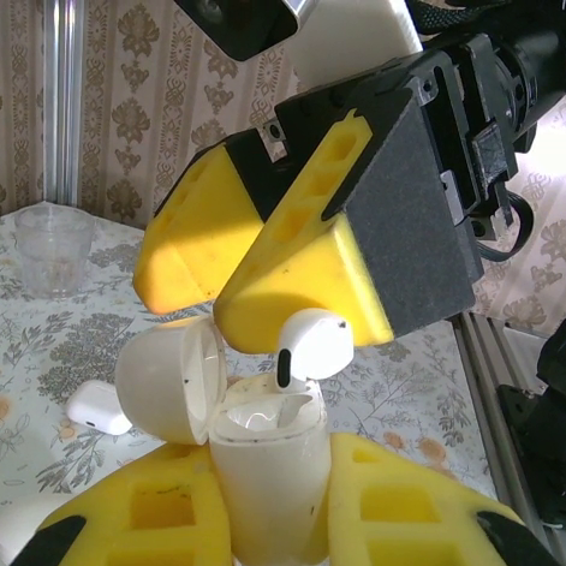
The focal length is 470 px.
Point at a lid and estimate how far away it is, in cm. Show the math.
Pixel: (171, 365)
Edge pixels: (171, 322), (171, 441)
Size in pixels = 441 - 322 = 119 px
True size: about 2.0 cm
Depth = focal length * true size / size in pixels = 470 * 2.0 / 119 = 7.9 cm
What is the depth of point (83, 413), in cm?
38.2
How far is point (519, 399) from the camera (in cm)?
55.4
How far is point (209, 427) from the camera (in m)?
0.079
